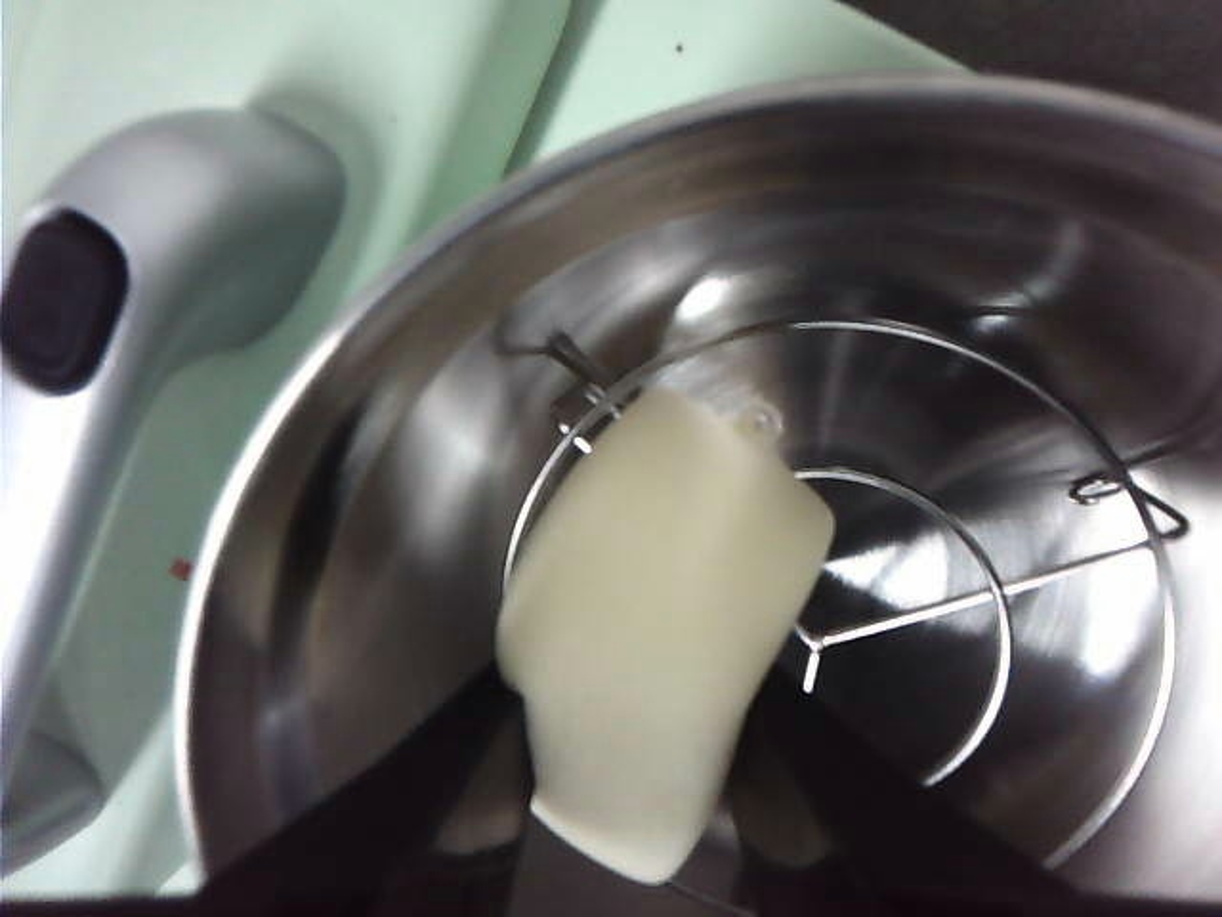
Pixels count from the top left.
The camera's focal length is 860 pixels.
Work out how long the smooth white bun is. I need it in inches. I'd say 2in.
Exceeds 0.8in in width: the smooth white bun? yes
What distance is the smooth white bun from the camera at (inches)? It's about 4in away.
